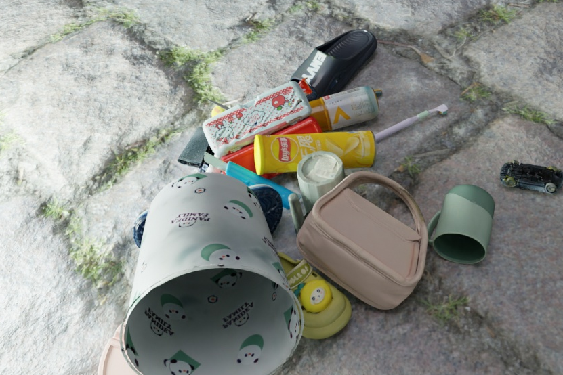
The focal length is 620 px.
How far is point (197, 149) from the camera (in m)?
1.224
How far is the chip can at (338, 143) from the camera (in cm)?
111.4
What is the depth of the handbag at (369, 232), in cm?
99.1
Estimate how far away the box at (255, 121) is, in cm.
115.5
